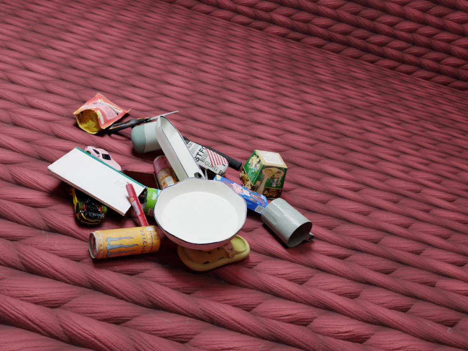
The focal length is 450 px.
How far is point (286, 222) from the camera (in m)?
1.12
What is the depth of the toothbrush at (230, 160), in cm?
140.8
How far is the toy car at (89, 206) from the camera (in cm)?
105.2
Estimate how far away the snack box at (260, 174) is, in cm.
130.0
